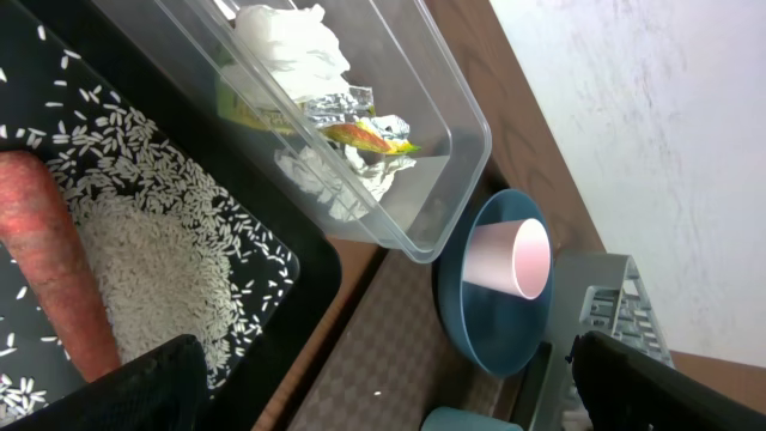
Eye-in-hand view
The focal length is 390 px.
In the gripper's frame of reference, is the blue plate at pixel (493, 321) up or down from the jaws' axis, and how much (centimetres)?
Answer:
Move the gripper 24.7 cm down.
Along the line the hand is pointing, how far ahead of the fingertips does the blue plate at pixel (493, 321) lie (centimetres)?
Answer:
29.4 cm or so.
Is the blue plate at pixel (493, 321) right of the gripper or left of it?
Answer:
Right.
